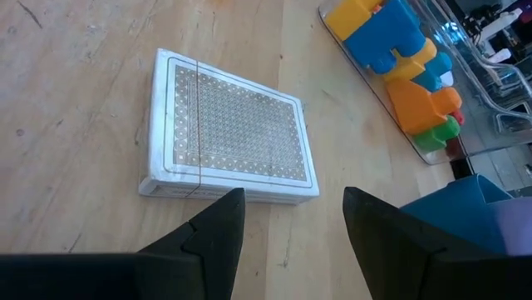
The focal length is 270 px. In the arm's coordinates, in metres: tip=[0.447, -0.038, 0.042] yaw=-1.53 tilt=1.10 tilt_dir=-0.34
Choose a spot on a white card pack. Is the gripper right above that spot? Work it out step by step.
White card pack: at (229, 137)
Where the gripper would land: (242, 224)
Gap right in the picture ≈ -0.022 m
Gap up in the picture ≈ 0.032 m
Picture right, in the arm's axes = (cos(yaw), sin(yaw)) = (cos(-1.53), sin(-1.53)) = (0.041, -0.999)
Picture up, in the arm's axes = (-sin(yaw), cos(yaw)) = (0.999, 0.041)
Move = gap right · picture right + gap up · picture up = -0.022 · (0.041, -0.999) + 0.032 · (0.999, 0.041) = (0.031, 0.023) m
Target = tip + move = (0.447, -0.038) + (0.031, 0.023) = (0.478, -0.015) m
Distance to move = √(0.031² + 0.023²) = 0.039 m
Lined up (within 0.02 m)? 0.039 ≥ 0.02, so no
